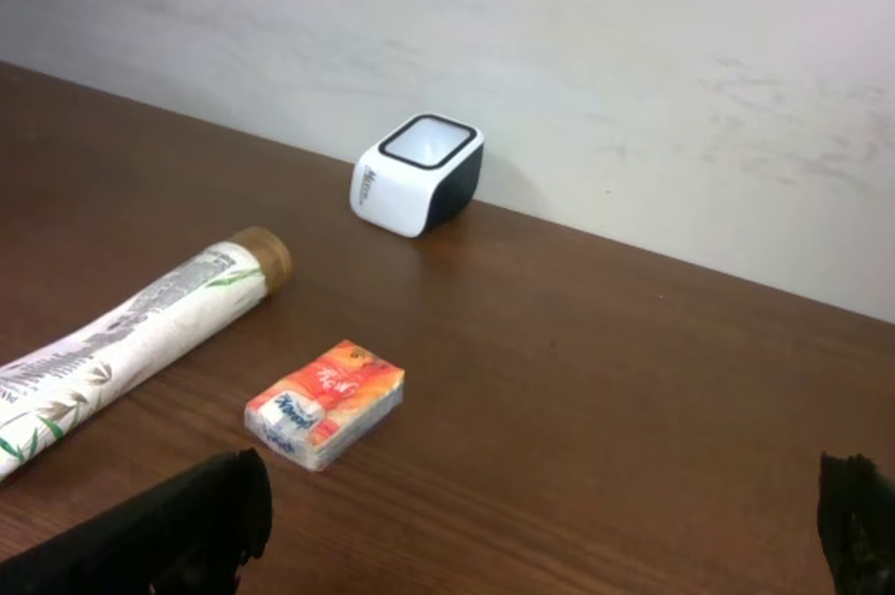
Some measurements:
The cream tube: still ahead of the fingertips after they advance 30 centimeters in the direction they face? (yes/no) No
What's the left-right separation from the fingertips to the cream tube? Left: 23.3 centimeters
